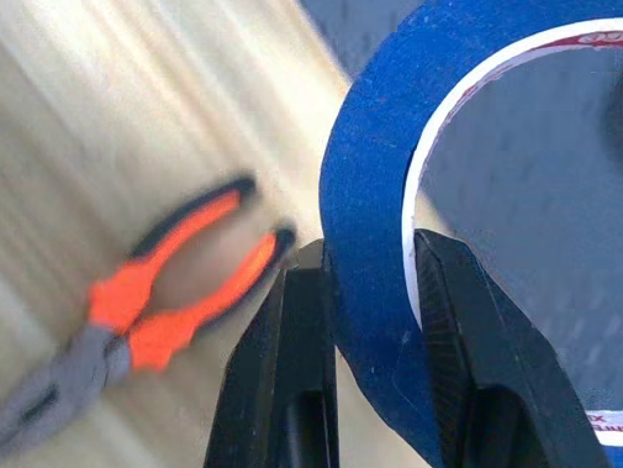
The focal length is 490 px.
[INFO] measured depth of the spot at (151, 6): 0.265 m
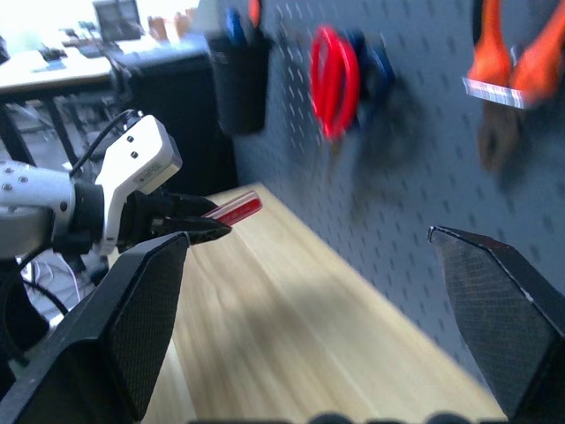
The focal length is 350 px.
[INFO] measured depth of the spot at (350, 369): 0.344 m
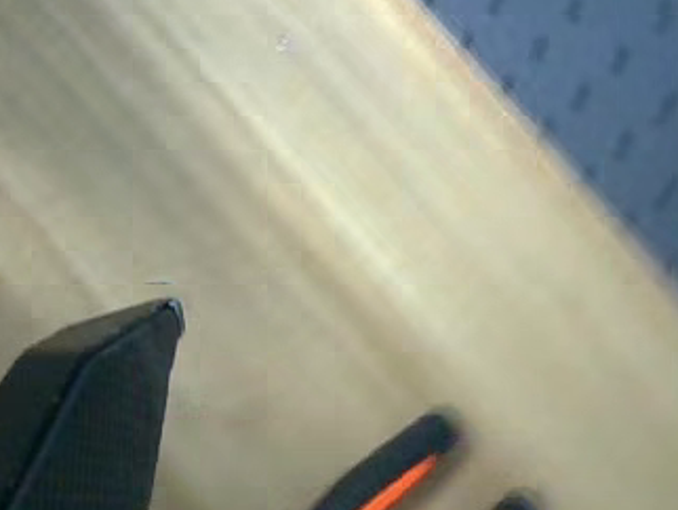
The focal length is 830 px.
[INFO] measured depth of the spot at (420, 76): 0.319 m
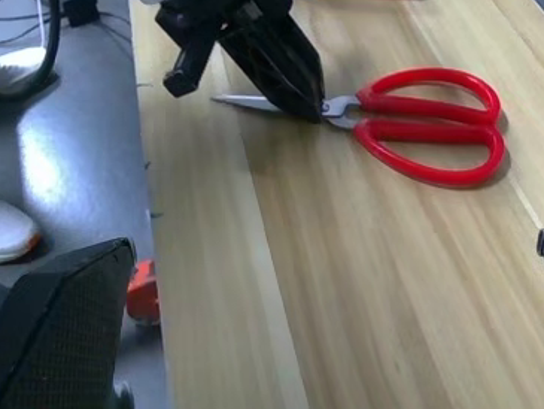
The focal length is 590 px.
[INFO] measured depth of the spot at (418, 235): 0.299 m
